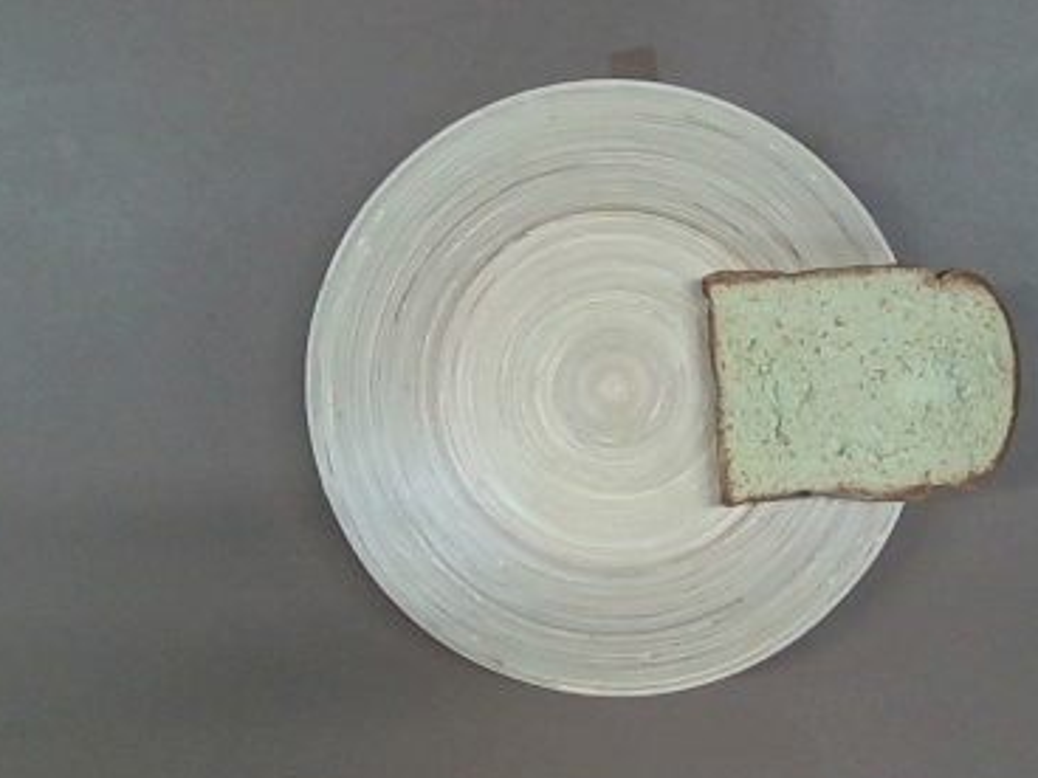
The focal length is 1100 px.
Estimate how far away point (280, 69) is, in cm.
55.6
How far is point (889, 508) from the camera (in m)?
0.53
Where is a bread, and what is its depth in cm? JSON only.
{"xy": [867, 381], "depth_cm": 51.0}
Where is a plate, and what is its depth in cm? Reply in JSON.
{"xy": [509, 373], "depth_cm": 56.0}
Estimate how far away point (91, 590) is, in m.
0.59
